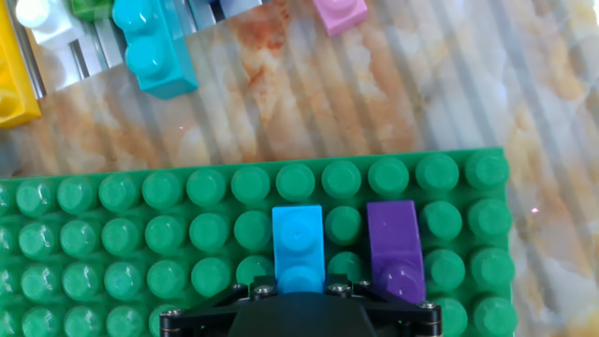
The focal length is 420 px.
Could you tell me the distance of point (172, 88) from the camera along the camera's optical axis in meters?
0.316

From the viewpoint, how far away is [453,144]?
32.0cm

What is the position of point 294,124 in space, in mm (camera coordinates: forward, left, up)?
(330, 7, 39)

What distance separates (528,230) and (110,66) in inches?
13.72

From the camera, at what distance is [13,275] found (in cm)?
23.7

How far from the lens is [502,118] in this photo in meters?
0.317

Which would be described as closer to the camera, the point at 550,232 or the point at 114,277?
the point at 114,277

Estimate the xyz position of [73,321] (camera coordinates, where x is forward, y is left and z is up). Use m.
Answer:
(0.225, 0.122, -0.078)

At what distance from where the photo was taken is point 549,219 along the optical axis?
31.3 cm

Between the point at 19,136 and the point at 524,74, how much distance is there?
40.2 centimetres

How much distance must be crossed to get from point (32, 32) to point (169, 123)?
0.143 metres

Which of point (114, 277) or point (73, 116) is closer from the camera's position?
point (114, 277)

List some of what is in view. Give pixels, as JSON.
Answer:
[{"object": "blue brick", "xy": [299, 247]}, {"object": "purple brick", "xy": [395, 248]}]

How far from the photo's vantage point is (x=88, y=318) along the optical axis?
0.225 meters

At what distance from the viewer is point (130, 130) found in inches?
13.42

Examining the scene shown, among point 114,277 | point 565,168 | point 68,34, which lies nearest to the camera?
point 114,277

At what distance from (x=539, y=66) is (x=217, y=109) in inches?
9.68

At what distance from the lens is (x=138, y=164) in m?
0.340
